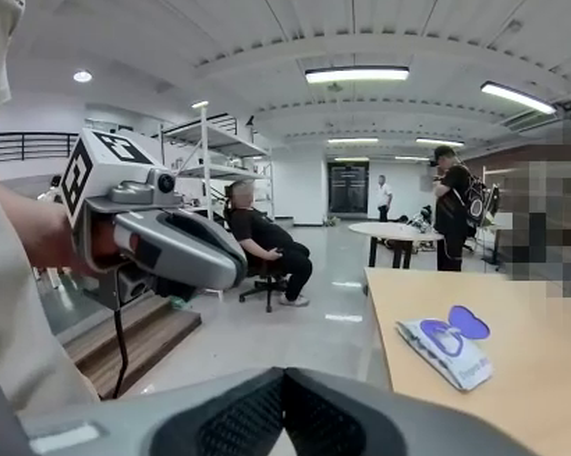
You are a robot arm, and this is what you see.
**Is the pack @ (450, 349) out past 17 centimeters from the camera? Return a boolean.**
True

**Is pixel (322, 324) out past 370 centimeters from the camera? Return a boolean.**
False

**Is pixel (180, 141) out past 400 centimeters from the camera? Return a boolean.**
False

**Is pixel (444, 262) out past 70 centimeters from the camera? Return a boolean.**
True

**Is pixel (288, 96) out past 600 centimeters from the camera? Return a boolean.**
False

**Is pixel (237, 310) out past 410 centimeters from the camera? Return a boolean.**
False

